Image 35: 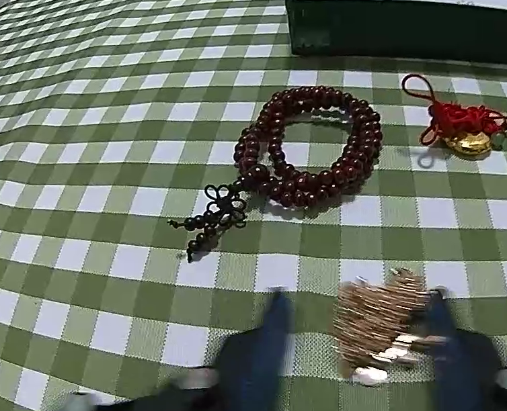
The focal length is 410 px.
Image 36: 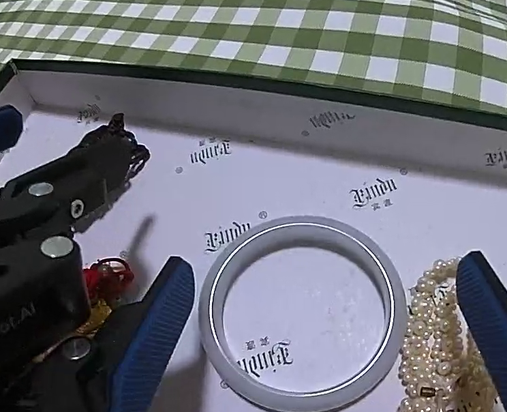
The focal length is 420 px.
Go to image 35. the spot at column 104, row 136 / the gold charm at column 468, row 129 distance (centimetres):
17.7
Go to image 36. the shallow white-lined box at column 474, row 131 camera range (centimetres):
13.8
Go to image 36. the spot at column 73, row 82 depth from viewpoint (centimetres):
19.3
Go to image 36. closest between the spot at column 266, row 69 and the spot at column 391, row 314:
spot at column 391, row 314
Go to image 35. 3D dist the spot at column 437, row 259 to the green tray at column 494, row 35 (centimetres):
14.2
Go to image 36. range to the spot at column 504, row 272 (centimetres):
13.4
